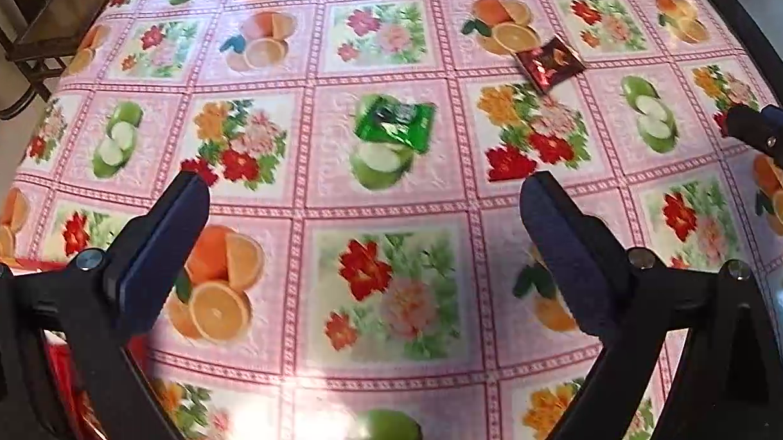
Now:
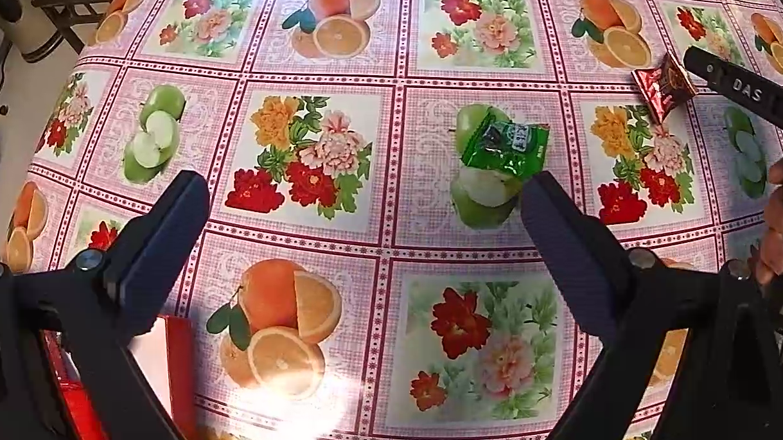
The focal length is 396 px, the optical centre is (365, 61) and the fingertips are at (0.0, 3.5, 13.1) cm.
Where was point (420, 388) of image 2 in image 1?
[333, 329]
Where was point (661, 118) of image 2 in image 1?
[547, 91]
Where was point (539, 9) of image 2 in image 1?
[433, 16]
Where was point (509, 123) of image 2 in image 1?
[397, 104]
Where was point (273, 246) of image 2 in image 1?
[209, 215]
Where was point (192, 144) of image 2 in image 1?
[147, 144]
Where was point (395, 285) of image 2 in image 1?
[308, 239]
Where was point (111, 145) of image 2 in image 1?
[82, 151]
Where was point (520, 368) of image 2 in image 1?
[425, 310]
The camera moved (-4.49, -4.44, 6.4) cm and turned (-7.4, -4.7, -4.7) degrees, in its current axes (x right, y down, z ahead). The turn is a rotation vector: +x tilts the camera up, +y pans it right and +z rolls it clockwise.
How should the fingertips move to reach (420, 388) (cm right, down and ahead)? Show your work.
Same point in image 1: (333, 329)
Lens distortion: too large to triangulate
Estimated depth ~ 16.2 cm
Right of the camera ~ 3.0 cm
Down from the camera ~ 18.1 cm
From the fingertips = (right, down, depth) - fingertips = (3.0, 18.1, 16.2) - (0.0, 3.5, 13.1) = (3.0, 14.6, 3.1) cm
Between the fingers? no
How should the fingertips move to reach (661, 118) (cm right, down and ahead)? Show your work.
Same point in image 1: (547, 91)
Lens distortion: too large to triangulate
Estimated depth ~ 23.4 cm
Right of the camera ~ 22.3 cm
Down from the camera ~ 4.3 cm
From the fingertips = (right, down, depth) - fingertips = (22.3, 4.3, 23.4) - (0.0, 3.5, 13.1) = (22.3, 0.8, 10.3) cm
Between the fingers? no
